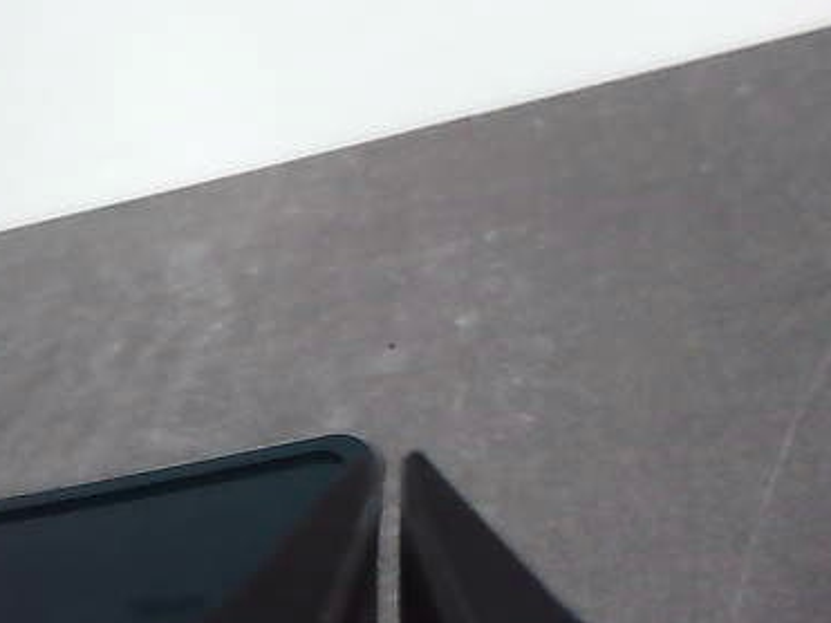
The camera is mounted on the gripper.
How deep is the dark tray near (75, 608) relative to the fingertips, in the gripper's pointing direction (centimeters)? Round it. 22
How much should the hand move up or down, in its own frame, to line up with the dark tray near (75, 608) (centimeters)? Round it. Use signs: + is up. -21
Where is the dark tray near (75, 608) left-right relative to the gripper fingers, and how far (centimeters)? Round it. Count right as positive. -12
